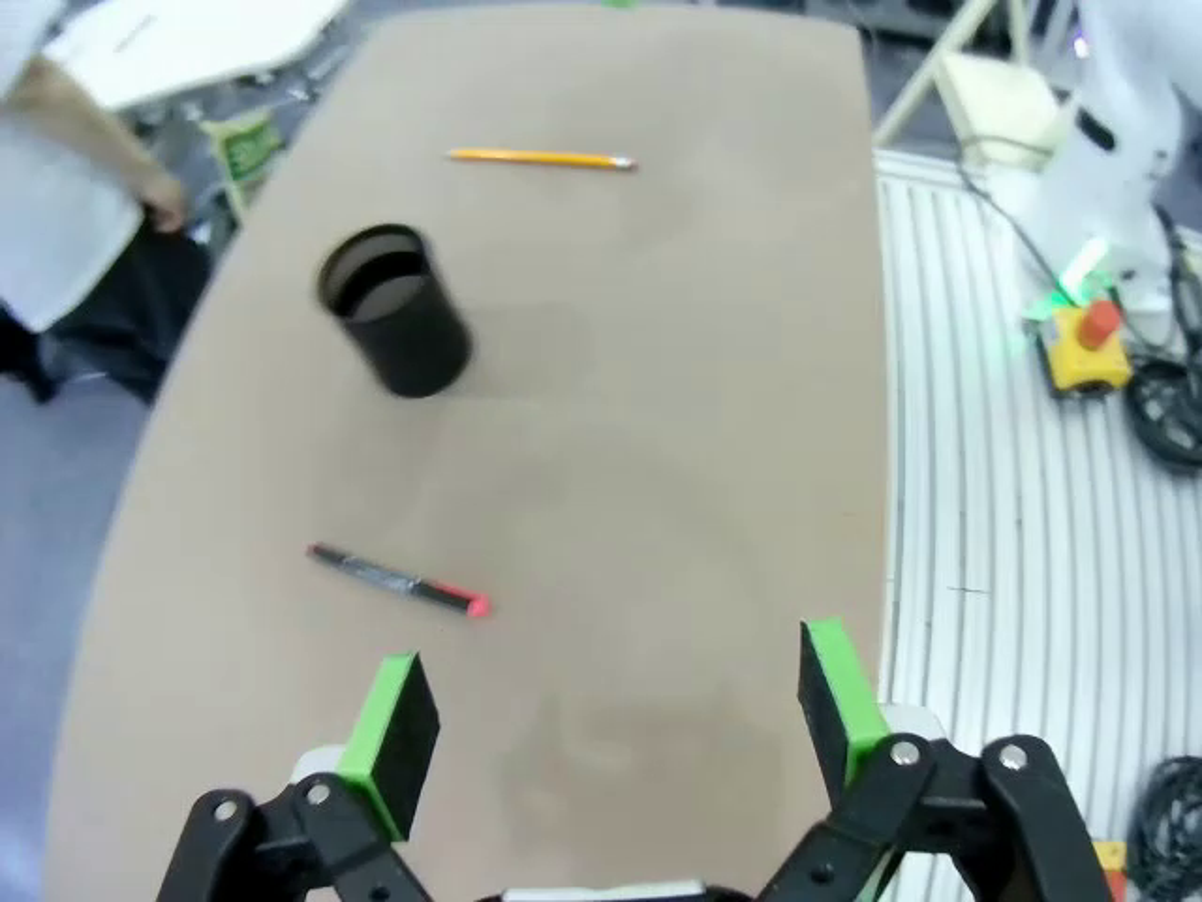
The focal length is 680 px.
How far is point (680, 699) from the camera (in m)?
0.393
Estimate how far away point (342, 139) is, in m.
0.629
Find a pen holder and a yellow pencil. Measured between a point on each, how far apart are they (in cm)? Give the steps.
Pen holder: pixel (395, 312), depth: about 40.6 cm
Yellow pencil: pixel (541, 158), depth: about 57.5 cm
Offset across the image: about 19.6 cm
Depth offset = 57.5 - 40.6 = 16.9 cm
Straight-line distance = sqrt(offset across the image^2 + depth offset^2) = sqrt(19.6^2 + 16.9^2) = 25.9 cm
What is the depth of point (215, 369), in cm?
52.7
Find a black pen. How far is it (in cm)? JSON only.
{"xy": [395, 577], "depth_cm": 43.1}
